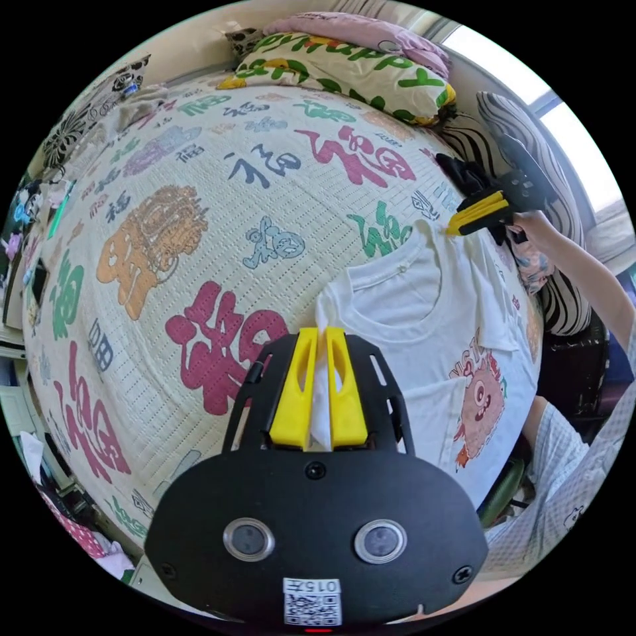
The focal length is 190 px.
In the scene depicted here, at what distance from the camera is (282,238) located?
189 mm

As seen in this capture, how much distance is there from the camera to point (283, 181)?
0.653ft

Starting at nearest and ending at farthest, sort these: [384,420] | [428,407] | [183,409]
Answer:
[384,420] < [183,409] < [428,407]

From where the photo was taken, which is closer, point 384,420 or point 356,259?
point 384,420

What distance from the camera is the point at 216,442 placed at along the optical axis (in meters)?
0.15

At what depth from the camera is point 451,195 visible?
0.944 ft

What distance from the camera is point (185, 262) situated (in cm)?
16.3

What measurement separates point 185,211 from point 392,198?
288mm

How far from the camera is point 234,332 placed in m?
0.17

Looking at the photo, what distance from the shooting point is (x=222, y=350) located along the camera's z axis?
0.534ft

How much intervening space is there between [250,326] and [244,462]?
13.9 cm

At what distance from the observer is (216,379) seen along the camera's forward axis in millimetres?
158

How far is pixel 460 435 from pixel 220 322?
363 mm

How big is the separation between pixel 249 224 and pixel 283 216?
1.57 inches

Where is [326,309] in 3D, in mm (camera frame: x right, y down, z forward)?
(6, -15, 180)

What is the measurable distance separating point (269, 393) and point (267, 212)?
0.20 meters

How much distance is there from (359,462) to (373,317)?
165 millimetres

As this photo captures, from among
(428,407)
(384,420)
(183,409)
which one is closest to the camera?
(384,420)

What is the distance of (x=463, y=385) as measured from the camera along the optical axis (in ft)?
0.71

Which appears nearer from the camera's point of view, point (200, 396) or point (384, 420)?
point (384, 420)

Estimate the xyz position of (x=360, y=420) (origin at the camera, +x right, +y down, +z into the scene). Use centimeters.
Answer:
(1.6, 3.7, 6.6)

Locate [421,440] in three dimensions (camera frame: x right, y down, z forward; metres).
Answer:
(0.132, 0.150, 0.194)
